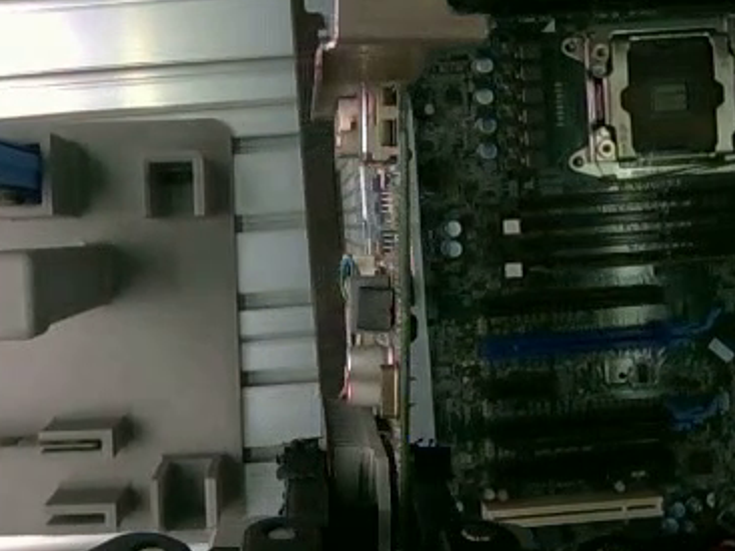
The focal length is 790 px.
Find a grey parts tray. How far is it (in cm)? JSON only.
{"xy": [27, 367], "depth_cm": 39.7}
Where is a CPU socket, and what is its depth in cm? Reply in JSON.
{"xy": [667, 83], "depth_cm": 38.1}
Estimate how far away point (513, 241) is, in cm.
38.2
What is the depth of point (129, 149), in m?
0.40
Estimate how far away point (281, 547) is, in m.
0.10
